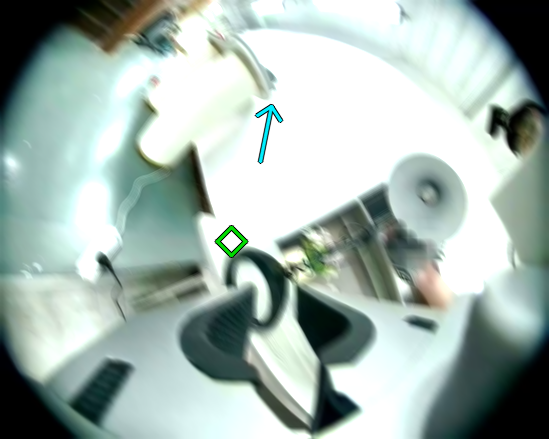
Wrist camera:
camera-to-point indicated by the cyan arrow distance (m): 0.763
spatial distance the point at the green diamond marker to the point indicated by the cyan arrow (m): 1.012
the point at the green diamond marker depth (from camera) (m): 0.232
